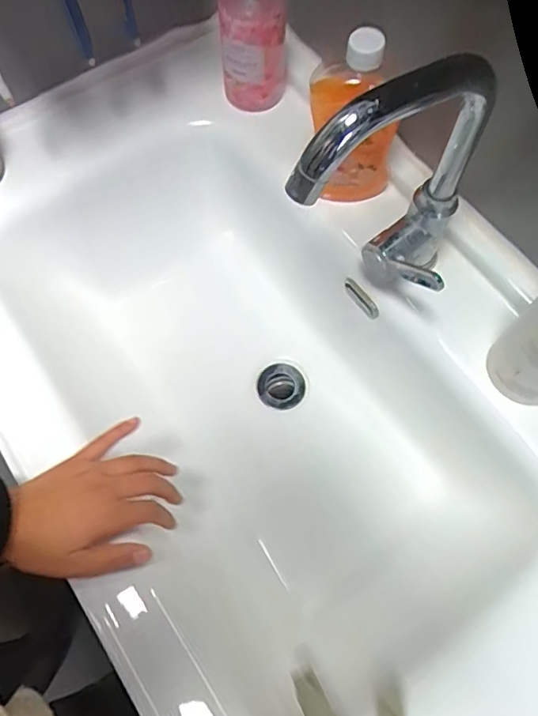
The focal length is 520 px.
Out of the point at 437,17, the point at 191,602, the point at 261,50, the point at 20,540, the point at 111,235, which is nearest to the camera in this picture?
the point at 20,540

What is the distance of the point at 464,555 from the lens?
48.1 cm

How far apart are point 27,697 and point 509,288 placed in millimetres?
525

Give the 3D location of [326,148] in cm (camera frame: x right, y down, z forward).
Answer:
(3.5, -12.8, 31.7)

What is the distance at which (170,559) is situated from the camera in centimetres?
47.3

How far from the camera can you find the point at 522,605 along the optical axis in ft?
1.429

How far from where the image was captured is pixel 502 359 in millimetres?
463

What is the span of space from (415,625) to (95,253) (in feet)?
1.679

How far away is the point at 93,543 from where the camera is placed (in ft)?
1.306

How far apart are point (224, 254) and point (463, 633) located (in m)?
0.474

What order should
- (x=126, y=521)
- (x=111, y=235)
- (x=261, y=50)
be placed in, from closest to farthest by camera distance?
(x=126, y=521) → (x=261, y=50) → (x=111, y=235)

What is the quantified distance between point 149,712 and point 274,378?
35.6 centimetres

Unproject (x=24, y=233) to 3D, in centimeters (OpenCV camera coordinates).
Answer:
(-27.2, -13.8, 57.9)

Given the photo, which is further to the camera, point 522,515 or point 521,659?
point 522,515

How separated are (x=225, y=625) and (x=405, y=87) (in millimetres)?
456

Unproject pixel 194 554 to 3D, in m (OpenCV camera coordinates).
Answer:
(-0.072, 0.188, 0.500)

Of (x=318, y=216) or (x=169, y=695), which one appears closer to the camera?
(x=169, y=695)

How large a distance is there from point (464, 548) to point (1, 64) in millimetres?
684

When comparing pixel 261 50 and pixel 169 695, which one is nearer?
pixel 169 695

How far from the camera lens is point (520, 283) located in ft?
1.690

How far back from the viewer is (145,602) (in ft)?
1.430

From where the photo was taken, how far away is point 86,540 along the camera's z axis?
0.395 metres

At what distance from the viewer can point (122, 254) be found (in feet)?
2.049
